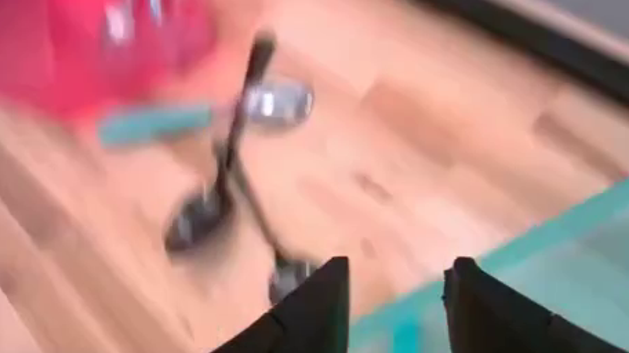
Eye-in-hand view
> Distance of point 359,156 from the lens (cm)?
33 centimetres
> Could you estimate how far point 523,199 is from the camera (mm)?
280 millimetres
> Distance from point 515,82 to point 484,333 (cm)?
28 centimetres
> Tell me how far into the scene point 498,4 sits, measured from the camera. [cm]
32 centimetres
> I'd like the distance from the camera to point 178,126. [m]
0.39 metres
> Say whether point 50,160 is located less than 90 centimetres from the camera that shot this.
Yes
